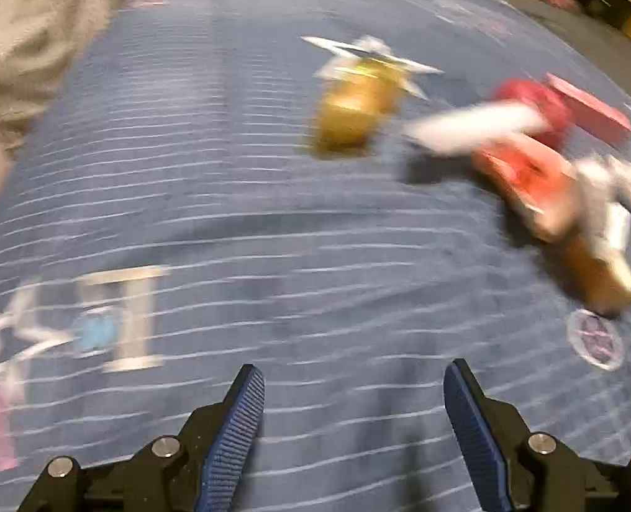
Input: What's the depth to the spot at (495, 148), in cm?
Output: That's 22.7 centimetres.
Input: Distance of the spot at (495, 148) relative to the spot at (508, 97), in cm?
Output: About 8.3 centimetres, straight-line.
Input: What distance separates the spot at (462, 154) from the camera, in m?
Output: Roughly 0.253 metres.
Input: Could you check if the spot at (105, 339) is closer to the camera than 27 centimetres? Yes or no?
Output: yes
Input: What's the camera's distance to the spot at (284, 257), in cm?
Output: That's 18.0 centimetres.
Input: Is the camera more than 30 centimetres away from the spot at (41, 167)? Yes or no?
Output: no
